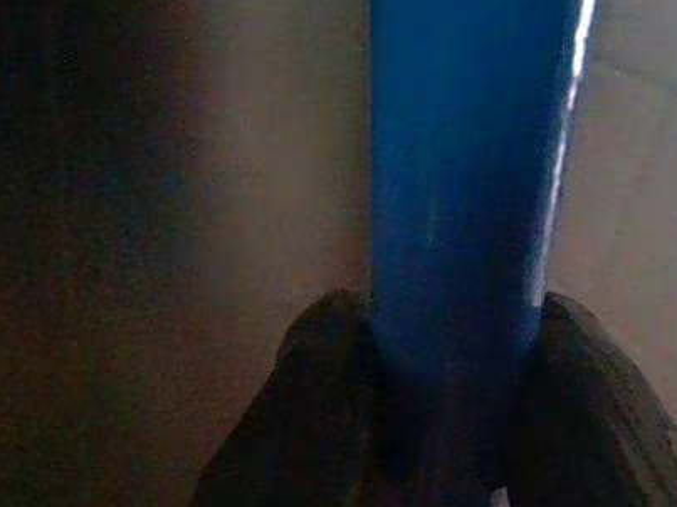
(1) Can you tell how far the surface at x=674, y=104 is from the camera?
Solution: 0.592 metres
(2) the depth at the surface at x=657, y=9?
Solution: 0.590 metres
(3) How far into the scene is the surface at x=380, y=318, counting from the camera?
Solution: 0.076 metres
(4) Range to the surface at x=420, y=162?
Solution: 0.066 metres
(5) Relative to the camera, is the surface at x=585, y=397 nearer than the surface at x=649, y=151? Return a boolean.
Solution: True
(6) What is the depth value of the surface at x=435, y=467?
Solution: 0.083 metres
